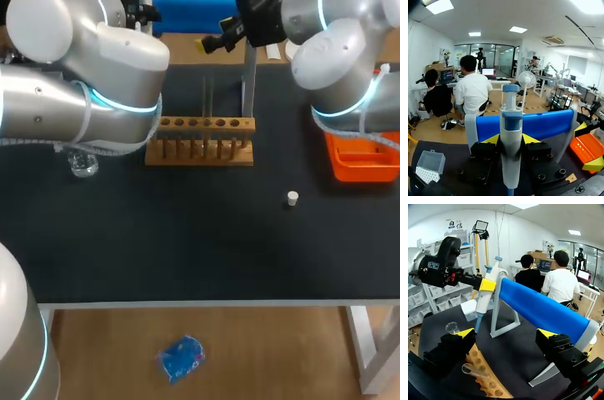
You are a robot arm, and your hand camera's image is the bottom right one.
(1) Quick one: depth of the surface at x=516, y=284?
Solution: Roughly 224 mm.
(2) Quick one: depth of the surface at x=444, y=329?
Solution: Roughly 406 mm.
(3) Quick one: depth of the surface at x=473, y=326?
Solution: Roughly 446 mm.
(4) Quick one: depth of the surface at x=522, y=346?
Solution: Roughly 334 mm.
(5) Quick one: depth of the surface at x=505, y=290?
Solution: Roughly 263 mm.
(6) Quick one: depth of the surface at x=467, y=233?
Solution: Roughly 1494 mm.
